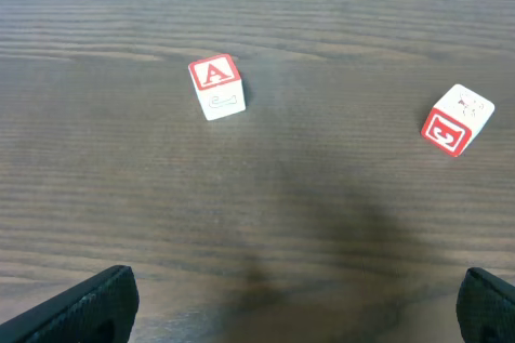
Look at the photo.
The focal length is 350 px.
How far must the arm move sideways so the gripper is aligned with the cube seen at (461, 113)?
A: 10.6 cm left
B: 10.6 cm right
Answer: B
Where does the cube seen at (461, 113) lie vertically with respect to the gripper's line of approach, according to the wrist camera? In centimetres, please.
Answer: 0.3 cm up
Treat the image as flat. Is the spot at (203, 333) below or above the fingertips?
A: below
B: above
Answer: A
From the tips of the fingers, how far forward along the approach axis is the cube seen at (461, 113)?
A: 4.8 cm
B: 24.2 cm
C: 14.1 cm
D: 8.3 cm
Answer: C
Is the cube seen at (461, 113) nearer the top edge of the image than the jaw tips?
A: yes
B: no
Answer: A
